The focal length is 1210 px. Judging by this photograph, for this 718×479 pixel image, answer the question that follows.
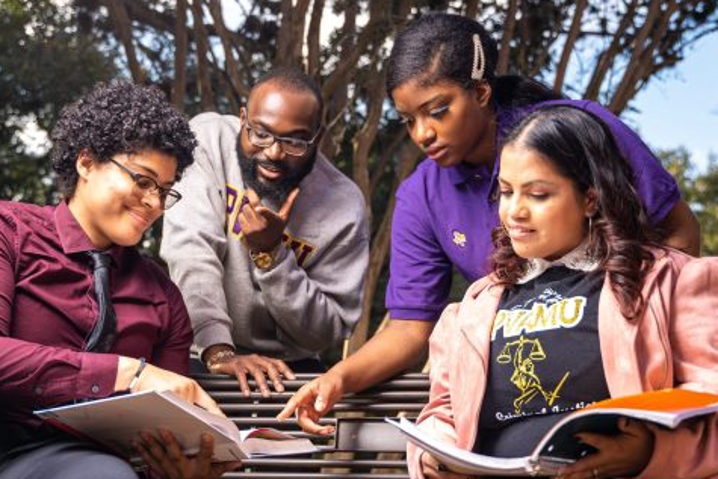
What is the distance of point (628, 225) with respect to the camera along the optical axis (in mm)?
2563

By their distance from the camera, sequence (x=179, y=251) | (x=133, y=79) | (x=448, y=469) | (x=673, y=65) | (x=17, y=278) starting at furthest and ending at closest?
(x=673, y=65)
(x=133, y=79)
(x=179, y=251)
(x=17, y=278)
(x=448, y=469)

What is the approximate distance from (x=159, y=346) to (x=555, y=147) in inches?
46.3

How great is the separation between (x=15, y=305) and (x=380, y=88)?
3.64 meters

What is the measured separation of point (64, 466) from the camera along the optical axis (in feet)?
8.35

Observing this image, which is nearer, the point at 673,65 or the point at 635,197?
the point at 635,197

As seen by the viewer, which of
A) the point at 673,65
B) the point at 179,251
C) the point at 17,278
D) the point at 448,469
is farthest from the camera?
the point at 673,65

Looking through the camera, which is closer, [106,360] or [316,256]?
[106,360]

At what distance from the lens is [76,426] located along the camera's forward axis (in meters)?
2.65

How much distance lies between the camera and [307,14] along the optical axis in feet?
20.6

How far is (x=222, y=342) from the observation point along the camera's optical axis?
11.4 ft

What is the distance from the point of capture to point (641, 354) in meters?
2.39

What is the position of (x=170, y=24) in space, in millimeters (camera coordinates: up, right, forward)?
(1403, -1237, 7988)

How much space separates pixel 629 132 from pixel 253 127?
1196mm

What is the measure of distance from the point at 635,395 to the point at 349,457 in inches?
69.4

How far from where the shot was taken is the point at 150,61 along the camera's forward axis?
8.63 m

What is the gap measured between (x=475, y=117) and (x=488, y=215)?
26 cm

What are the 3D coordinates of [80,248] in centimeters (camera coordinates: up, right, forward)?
(-2, -69, 300)

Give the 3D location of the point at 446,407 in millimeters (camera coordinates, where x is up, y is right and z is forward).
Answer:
(-362, 189, 2614)

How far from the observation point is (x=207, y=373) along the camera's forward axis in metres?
3.49

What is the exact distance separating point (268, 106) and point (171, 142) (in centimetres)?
62

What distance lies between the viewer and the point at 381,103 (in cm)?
596

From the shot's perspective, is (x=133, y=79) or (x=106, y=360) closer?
(x=106, y=360)
